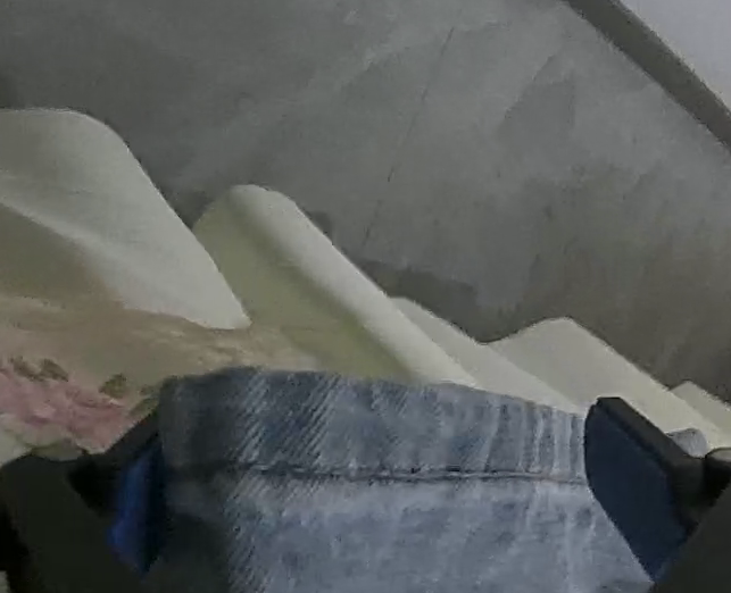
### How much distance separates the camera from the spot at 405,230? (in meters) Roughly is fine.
It's 0.83 m away.

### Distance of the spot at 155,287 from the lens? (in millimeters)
286 mm, roughly.

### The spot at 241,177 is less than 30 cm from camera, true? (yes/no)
no

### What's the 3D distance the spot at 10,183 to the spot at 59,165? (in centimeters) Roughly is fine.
Estimated: 3 cm.

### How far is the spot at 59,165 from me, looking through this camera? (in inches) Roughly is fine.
I'd say 14 in.

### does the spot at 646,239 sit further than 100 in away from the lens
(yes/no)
no

